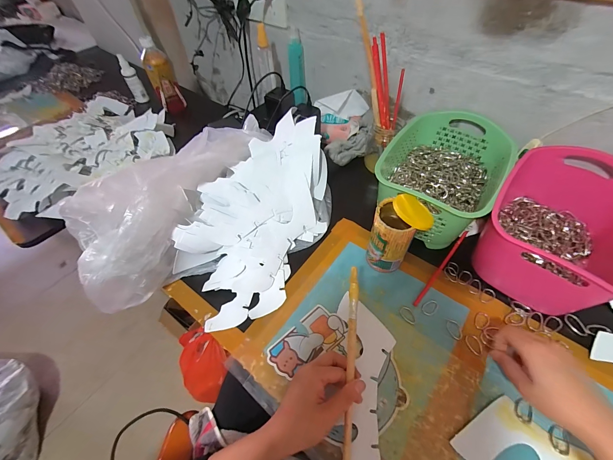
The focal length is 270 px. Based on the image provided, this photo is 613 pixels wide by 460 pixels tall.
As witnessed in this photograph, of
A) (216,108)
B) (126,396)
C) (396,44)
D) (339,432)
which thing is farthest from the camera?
(126,396)

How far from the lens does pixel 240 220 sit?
477mm

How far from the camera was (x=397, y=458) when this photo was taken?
32.5cm

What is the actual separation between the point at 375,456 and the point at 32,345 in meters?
1.529

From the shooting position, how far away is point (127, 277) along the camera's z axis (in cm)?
37.6

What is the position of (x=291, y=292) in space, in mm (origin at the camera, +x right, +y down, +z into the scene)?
(-24, 106, 461)

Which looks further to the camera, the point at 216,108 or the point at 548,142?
the point at 216,108

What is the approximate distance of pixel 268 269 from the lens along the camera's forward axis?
467 mm

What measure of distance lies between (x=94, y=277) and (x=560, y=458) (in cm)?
60.8

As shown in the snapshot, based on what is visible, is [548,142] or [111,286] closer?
[111,286]

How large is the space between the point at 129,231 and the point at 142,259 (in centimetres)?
4.3

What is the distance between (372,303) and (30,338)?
1522mm

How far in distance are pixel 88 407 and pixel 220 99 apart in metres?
1.273

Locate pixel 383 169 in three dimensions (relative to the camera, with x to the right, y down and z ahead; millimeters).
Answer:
(143, -112, 508)

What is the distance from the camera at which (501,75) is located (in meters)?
0.483

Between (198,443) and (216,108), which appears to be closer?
(198,443)

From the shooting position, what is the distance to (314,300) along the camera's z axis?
450 mm

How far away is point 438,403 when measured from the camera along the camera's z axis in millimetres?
354

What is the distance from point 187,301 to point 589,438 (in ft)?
1.677

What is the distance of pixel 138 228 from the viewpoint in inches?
14.85

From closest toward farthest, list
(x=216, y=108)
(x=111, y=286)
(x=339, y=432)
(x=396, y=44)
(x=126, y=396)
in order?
(x=339, y=432) < (x=111, y=286) < (x=396, y=44) < (x=216, y=108) < (x=126, y=396)

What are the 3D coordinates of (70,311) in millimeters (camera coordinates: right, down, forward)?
(-1060, 367, 1241)

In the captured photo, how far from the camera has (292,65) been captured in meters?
0.688
